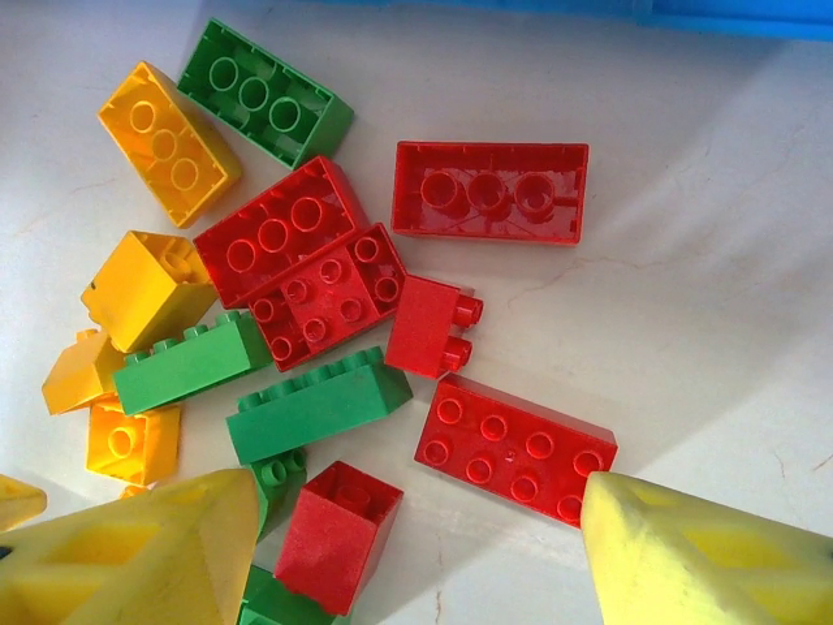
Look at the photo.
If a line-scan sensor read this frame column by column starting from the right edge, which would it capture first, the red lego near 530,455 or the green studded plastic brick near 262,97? the red lego
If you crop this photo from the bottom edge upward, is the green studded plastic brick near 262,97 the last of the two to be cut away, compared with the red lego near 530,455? yes
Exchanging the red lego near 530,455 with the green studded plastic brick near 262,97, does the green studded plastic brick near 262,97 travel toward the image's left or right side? right
